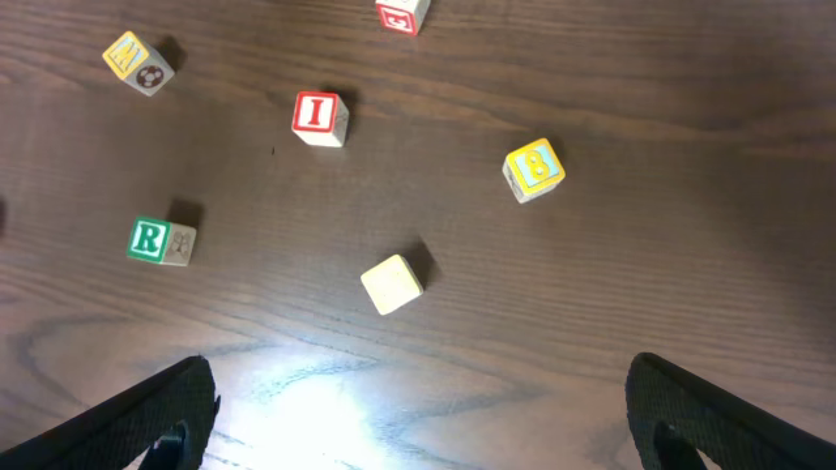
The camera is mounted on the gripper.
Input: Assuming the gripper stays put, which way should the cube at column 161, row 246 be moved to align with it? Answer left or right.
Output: Right.
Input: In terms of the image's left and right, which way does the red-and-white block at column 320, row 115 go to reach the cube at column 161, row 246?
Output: Left.
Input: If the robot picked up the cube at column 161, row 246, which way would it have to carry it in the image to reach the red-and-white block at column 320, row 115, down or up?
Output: Up.
